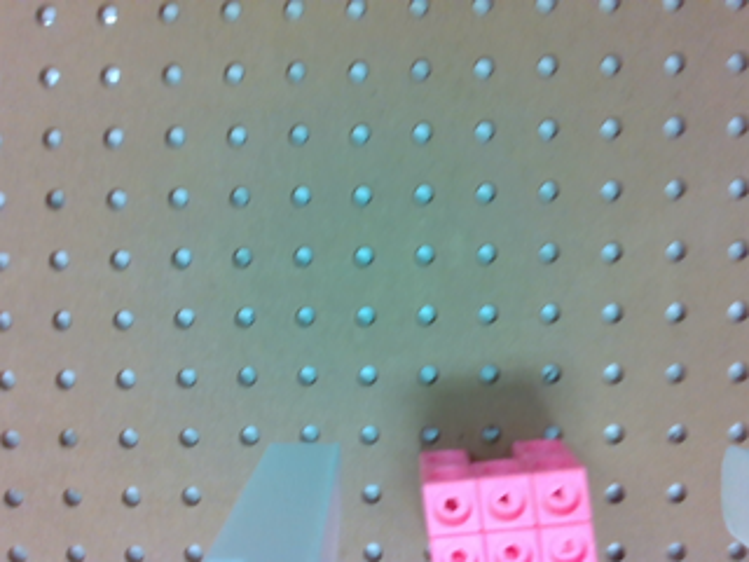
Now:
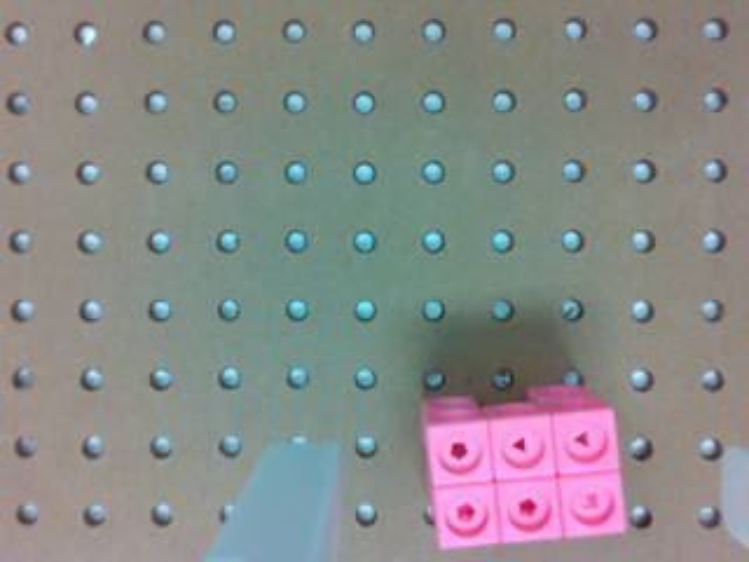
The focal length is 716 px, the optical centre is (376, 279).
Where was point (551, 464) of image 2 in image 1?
[531, 516]
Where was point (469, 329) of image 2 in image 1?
[460, 390]
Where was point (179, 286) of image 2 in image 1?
[205, 356]
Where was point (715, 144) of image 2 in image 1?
[675, 227]
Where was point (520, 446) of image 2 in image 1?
[505, 499]
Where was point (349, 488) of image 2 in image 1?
[357, 531]
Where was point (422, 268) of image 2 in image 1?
[418, 337]
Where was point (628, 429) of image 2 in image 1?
[601, 479]
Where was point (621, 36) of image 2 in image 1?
[590, 133]
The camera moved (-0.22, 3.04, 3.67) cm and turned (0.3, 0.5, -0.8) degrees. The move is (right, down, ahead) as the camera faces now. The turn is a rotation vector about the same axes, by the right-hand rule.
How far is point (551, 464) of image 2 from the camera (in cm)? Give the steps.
In image 1: (531, 516)
Lens distortion: small
With the camera's turn undone = (531, 516) rotated by (-0.3, -0.5, 0.8) degrees = (521, 522)
Shift in y = 522 - 464 = 58 px
Pixels from centre = 522 - 279 = 243 px
Depth = (focal length * move down - pixels from centre * move ahead) / shift = (716 * 3.04 - 243 * 3.67) / 58 = (2176.64 - 891.81) / 58 = 1284.83 / 58 = 22.2 cm
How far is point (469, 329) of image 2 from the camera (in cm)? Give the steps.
In image 1: (460, 390)
Lens distortion: small
With the camera's turn undone = (460, 390) rotated by (-0.3, -0.5, 0.8) degrees = (452, 395)
Shift in y = 395 - 329 = 66 px
Pixels from centre = 395 - 279 = 116 px
Depth = (focal length * move down - pixels from centre * move ahead) / shift = (716 * 3.04 - 116 * 3.67) / 66 = (2176.64 - 425.72) / 66 = 1750.92 / 66 = 26.5 cm
